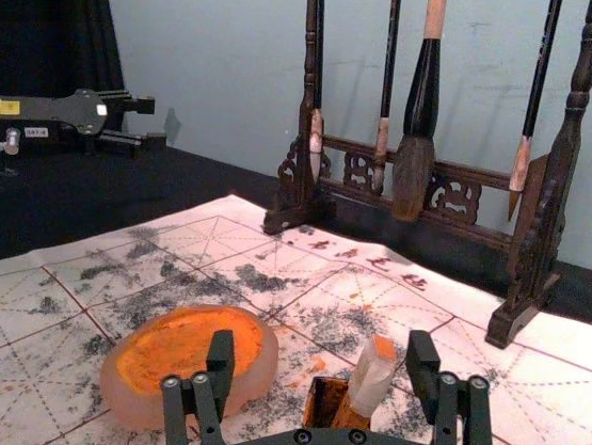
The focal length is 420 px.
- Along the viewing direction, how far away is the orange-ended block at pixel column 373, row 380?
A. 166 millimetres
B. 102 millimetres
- A
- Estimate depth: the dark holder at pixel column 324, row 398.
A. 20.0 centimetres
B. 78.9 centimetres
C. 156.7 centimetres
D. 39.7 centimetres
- A
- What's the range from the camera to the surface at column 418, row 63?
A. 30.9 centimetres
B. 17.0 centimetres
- A
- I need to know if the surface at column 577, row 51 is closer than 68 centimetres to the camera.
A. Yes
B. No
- A
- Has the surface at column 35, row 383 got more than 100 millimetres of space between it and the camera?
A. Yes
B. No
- A
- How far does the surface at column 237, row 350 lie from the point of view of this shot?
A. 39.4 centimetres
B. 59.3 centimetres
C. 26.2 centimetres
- C
